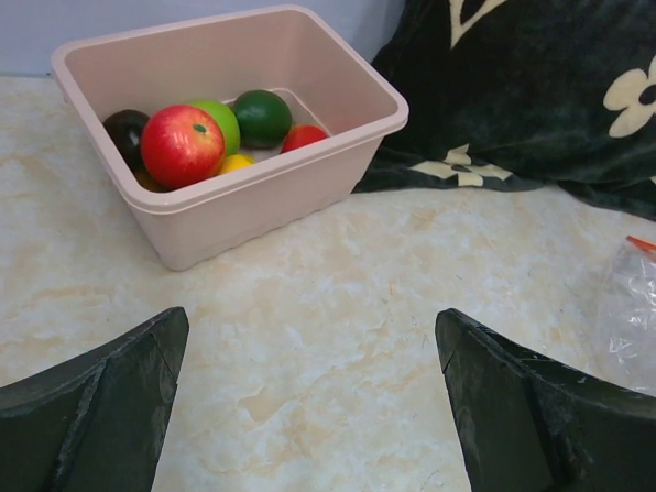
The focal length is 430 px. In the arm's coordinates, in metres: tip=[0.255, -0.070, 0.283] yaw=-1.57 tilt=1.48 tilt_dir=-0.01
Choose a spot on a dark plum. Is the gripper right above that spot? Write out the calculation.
Dark plum: pixel (123, 126)
Going straight down, the gripper lands at: (259, 462)
Gap right in the image: about -0.167 m
Gap up in the image: about 0.290 m
Image right, in the arm's axes = (cos(yaw), sin(yaw)) = (cos(-1.57), sin(-1.57)) = (0.001, -1.000)
Image up, in the arm's axes = (-sin(yaw), cos(yaw)) = (1.000, 0.001)
Move = gap right * image right + gap up * image up = -0.167 * (0.001, -1.000) + 0.290 * (1.000, 0.001) = (0.290, 0.167) m
Target = tip + move = (0.255, -0.070) + (0.290, 0.167) = (0.545, 0.097) m
Distance to move = sqrt(0.290^2 + 0.167^2) = 0.335 m
Lined up (within 0.02 m)? 0.335 >= 0.02, so no
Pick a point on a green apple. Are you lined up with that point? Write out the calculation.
Green apple: pixel (217, 107)
Going straight down, the gripper lands at: (259, 462)
Gap right in the image: about -0.081 m
Gap up in the image: about 0.347 m
Image right, in the arm's axes = (cos(yaw), sin(yaw)) = (cos(-1.57), sin(-1.57)) = (0.001, -1.000)
Image up, in the arm's axes = (-sin(yaw), cos(yaw)) = (1.000, 0.001)
Move = gap right * image right + gap up * image up = -0.081 * (0.001, -1.000) + 0.347 * (1.000, 0.001) = (0.347, 0.081) m
Target = tip + move = (0.255, -0.070) + (0.347, 0.081) = (0.602, 0.011) m
Distance to move = sqrt(0.347^2 + 0.081^2) = 0.356 m
Lined up (within 0.02 m)? 0.356 >= 0.02, so no
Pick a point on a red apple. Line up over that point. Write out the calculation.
Red apple: pixel (183, 143)
Going straight down, the gripper lands at: (259, 462)
Gap right in the image: about -0.098 m
Gap up in the image: about 0.245 m
Image right, in the arm's axes = (cos(yaw), sin(yaw)) = (cos(-1.57), sin(-1.57)) = (0.001, -1.000)
Image up, in the arm's axes = (-sin(yaw), cos(yaw)) = (1.000, 0.001)
Move = gap right * image right + gap up * image up = -0.098 * (0.001, -1.000) + 0.245 * (1.000, 0.001) = (0.245, 0.098) m
Target = tip + move = (0.255, -0.070) + (0.245, 0.098) = (0.500, 0.028) m
Distance to move = sqrt(0.245^2 + 0.098^2) = 0.264 m
Lined up to begin with (within 0.02 m)? 0.264 >= 0.02, so no
